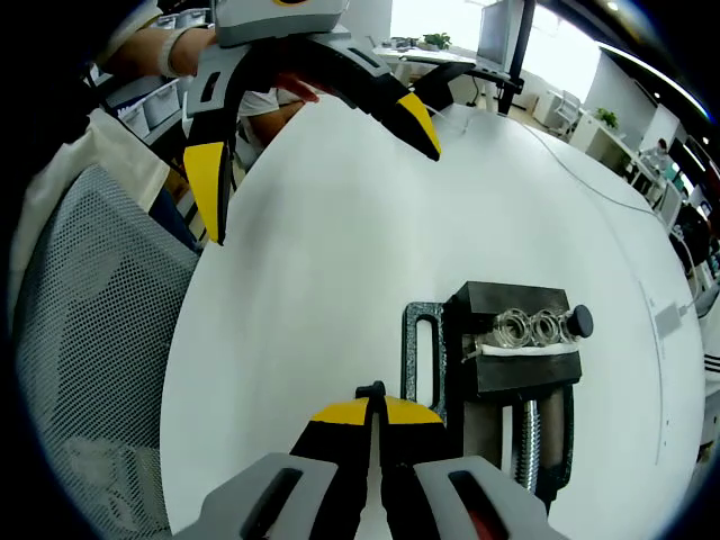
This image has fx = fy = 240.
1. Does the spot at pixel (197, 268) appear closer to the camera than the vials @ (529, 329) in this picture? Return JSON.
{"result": false}
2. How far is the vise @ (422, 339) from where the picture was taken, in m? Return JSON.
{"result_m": 0.149}
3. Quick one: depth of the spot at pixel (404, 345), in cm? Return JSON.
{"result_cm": 14.5}
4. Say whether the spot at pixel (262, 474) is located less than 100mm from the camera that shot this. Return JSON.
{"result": true}
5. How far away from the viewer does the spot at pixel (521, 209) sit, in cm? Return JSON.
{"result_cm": 22.1}
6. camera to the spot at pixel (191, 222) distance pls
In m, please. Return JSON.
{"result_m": 1.147}
